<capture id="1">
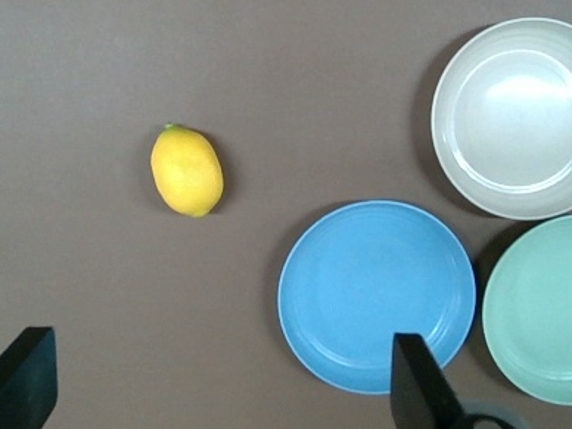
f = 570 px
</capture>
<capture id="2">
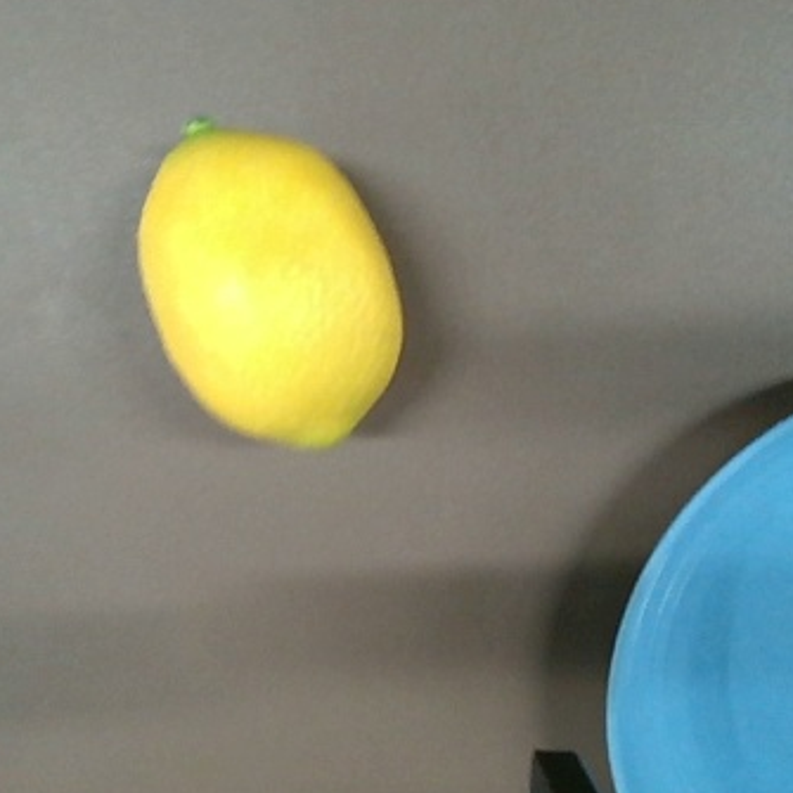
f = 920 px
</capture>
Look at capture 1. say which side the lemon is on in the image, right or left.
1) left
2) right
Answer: 1) left
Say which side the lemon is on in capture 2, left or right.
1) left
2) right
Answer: 1) left
